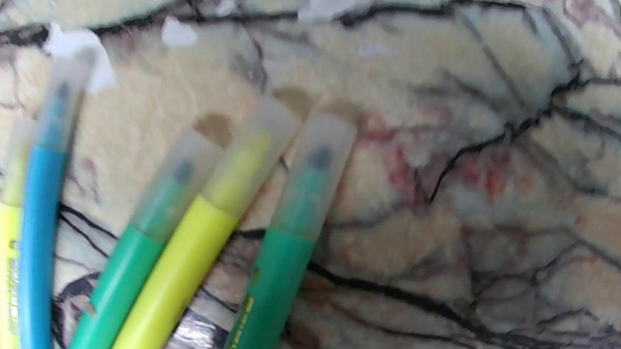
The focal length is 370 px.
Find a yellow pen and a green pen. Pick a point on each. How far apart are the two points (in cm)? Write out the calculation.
Yellow pen: pixel (207, 225), depth: about 10.6 cm
Green pen: pixel (328, 136), depth: about 11.4 cm
Offset in the image plane: about 4.5 cm
Depth offset = 11.4 - 10.6 = 0.8 cm
Straight-line distance = sqrt(offset in the image plane^2 + depth offset^2) = sqrt(4.5^2 + 0.8^2) = 4.6 cm
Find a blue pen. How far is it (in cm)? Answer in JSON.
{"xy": [56, 123], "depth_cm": 11.6}
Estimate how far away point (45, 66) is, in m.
0.13
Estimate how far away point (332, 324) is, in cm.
11.4
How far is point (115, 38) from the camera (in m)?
0.12
